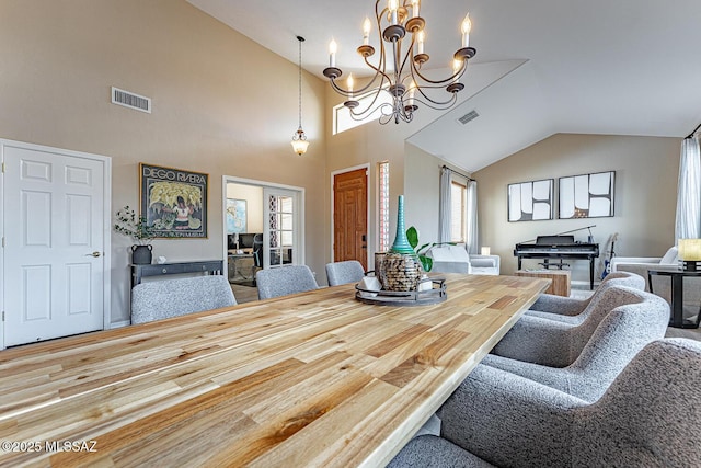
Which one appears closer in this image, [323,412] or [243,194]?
[323,412]

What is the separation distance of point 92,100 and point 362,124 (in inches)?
140

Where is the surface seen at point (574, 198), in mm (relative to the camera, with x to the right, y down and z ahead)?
(4379, -685, 5883)

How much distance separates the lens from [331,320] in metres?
1.04

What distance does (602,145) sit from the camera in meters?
5.62

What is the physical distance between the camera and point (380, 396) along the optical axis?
529 mm

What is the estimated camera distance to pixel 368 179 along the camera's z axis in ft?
16.5

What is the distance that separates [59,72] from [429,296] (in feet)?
13.9

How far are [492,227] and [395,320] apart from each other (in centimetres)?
663

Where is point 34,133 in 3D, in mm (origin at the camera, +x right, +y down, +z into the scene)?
(-3099, -988, 2951)

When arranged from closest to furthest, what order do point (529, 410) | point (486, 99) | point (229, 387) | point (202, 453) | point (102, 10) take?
point (202, 453), point (229, 387), point (529, 410), point (102, 10), point (486, 99)

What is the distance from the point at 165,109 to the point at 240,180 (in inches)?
49.6

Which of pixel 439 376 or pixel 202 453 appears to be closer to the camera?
pixel 202 453

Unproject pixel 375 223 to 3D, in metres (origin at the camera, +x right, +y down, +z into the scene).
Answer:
(0.40, -0.18, 4.89)

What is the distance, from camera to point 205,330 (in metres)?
0.94

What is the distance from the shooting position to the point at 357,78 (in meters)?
5.17

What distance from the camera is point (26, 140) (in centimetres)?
292

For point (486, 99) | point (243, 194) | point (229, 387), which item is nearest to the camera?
point (229, 387)

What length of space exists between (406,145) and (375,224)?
1319 mm

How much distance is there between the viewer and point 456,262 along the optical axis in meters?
4.23

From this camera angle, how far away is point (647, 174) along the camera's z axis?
521 cm

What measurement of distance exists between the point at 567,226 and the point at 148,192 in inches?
282

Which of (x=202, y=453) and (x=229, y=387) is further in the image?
(x=229, y=387)
